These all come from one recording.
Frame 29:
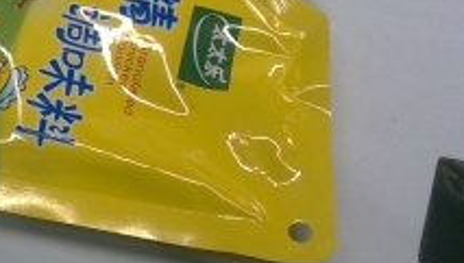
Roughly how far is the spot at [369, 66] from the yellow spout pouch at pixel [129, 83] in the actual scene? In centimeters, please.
10.2
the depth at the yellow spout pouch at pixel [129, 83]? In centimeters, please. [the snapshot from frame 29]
15.9
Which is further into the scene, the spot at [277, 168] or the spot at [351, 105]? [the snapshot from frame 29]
spot at [351, 105]
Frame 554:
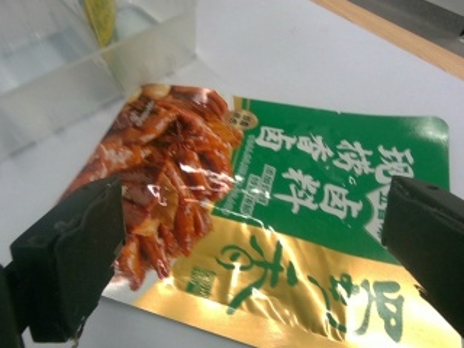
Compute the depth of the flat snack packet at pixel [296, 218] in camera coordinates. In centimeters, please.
18.3
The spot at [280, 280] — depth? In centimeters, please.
16.7
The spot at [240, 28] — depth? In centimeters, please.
30.4
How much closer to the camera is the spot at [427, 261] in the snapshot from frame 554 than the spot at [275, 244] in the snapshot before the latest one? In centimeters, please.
6.1
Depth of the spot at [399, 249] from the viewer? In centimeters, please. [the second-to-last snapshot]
16.0
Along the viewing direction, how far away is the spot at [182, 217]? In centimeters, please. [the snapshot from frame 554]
18.4
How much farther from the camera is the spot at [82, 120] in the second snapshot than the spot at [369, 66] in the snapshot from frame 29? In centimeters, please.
3.2
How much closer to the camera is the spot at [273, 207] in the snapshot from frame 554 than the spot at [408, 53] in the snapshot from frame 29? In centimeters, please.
2.8
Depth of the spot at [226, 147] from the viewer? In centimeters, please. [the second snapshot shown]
20.9
